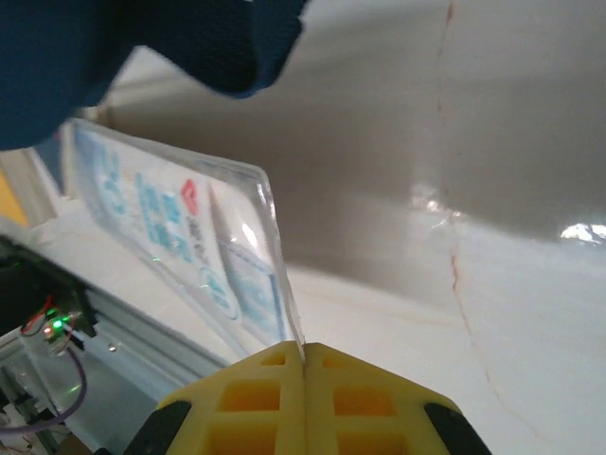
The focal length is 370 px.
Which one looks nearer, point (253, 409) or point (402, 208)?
point (253, 409)

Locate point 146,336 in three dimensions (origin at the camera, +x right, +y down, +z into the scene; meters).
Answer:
(-0.131, 0.094, 0.314)

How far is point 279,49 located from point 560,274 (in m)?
0.096

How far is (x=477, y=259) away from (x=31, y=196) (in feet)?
1.083

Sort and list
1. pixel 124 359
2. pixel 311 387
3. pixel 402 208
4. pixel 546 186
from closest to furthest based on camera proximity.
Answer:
pixel 311 387 < pixel 546 186 < pixel 402 208 < pixel 124 359

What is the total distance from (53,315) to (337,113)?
1.431 feet

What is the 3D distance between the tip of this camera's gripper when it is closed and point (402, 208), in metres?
0.059

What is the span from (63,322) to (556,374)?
0.457 m

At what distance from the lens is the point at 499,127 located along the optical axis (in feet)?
0.318

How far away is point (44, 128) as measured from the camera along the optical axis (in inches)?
3.26

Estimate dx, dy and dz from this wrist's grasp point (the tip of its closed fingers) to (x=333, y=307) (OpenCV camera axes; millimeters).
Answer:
(13, 2, 69)

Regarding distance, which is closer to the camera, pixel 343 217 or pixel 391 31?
pixel 391 31

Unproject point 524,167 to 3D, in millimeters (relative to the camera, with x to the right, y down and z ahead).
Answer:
(59, -16, 98)

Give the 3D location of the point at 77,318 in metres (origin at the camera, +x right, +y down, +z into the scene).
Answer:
(-0.230, 0.096, 0.379)

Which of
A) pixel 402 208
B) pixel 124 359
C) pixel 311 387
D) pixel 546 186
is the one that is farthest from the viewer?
pixel 124 359

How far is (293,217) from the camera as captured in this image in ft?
0.505

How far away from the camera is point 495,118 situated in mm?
97

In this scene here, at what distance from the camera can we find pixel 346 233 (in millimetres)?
141

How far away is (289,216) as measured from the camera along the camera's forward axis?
15.5 centimetres

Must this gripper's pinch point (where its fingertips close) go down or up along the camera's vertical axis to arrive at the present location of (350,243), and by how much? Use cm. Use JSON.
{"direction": "up", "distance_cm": 2.8}

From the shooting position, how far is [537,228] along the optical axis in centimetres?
10.2

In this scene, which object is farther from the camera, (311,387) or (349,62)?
(349,62)

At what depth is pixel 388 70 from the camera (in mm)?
107

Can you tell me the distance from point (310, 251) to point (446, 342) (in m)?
0.063

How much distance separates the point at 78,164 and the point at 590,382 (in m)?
0.257

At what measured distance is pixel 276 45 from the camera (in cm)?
7.8

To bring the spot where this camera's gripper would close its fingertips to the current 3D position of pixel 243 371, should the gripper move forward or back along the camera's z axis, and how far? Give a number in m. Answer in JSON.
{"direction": "back", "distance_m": 0.019}
